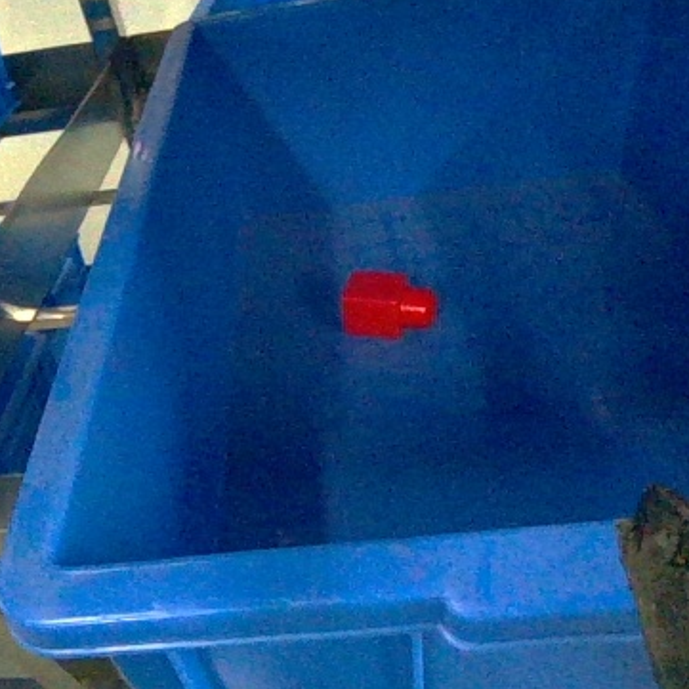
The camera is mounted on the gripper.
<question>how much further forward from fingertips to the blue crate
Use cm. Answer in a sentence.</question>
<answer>It's 5.0cm.</answer>
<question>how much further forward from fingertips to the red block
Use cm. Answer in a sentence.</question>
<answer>It's 36.1cm.</answer>
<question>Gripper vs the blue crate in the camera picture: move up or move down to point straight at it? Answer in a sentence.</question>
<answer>Move the hand down.</answer>
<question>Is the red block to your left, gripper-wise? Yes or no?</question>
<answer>no</answer>
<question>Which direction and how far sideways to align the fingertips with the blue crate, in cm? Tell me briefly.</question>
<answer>0.9cm left, more or less.</answer>
